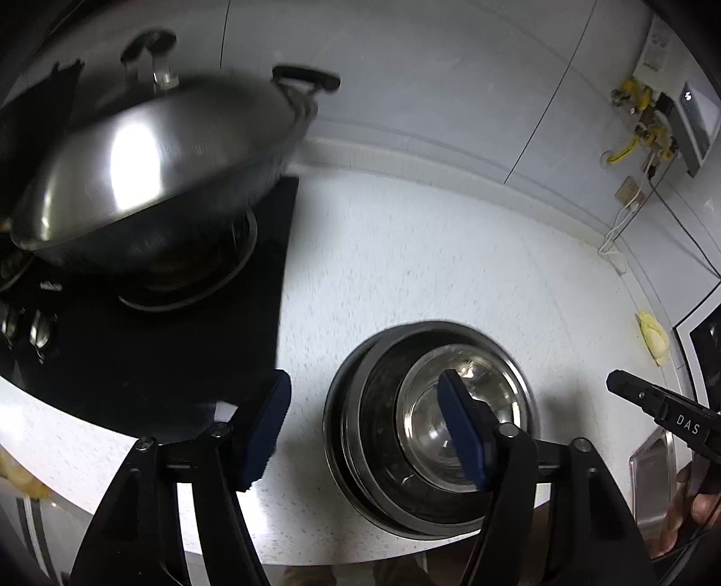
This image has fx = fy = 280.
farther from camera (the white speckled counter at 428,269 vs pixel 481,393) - The white speckled counter at 428,269.
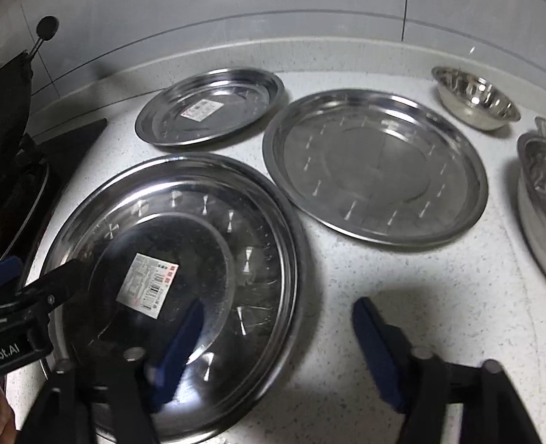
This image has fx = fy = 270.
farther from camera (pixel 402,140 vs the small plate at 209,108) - The small plate at 209,108.
